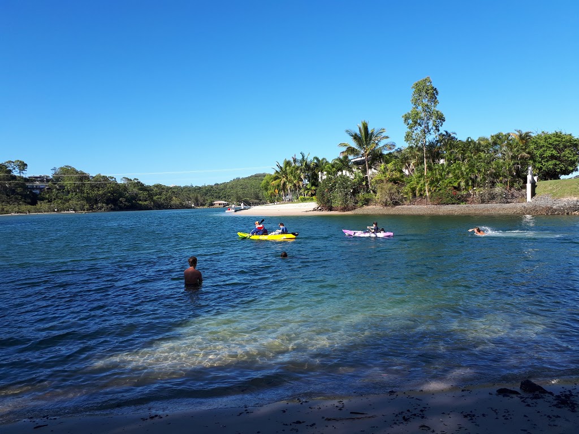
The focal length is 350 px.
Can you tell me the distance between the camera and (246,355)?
22.1 feet

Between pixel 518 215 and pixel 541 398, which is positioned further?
pixel 518 215

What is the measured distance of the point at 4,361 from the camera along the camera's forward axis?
6.86 m

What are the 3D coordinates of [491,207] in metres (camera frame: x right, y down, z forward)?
(24.82, -1.22, 42.59)

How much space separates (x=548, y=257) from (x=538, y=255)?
0.64 meters

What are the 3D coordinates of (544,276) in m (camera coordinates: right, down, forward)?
(9.35, 2.17, 12.70)

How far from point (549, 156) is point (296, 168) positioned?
45.9 metres

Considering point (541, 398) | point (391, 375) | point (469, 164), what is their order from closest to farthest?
1. point (541, 398)
2. point (391, 375)
3. point (469, 164)

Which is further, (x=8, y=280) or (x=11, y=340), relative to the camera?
(x=8, y=280)

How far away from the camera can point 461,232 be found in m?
26.9

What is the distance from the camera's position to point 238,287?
496 inches

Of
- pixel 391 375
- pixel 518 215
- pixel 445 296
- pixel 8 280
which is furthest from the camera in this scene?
pixel 518 215

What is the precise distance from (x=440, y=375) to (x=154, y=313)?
24.2 ft

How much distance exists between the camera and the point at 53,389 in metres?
5.67

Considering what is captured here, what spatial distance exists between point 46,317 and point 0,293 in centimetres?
476

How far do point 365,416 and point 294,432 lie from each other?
0.94 m

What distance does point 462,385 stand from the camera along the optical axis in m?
5.23

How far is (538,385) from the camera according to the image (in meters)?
5.04

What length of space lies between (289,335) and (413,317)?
3.26m

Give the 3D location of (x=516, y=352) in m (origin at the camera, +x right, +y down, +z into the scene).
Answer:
(4.21, 2.51, 6.41)

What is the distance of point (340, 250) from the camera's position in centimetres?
2088

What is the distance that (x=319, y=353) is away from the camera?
22.0 feet
